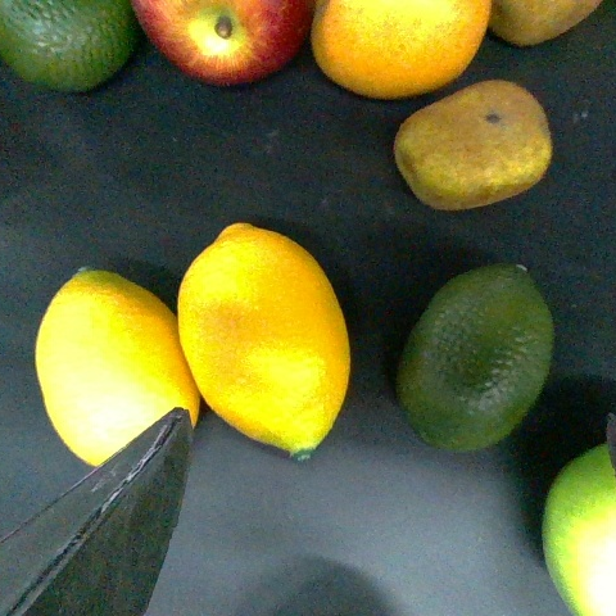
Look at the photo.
- Give the depth of the larger lemon relative to the camera. Round it.
- About 19 cm.
- Would a 14 cm slot accommodate the brownish fruit widthwise? Return a boolean.
- True
- Is it the dark green avocado or the brownish fruit that's closer to the camera?
- The dark green avocado.
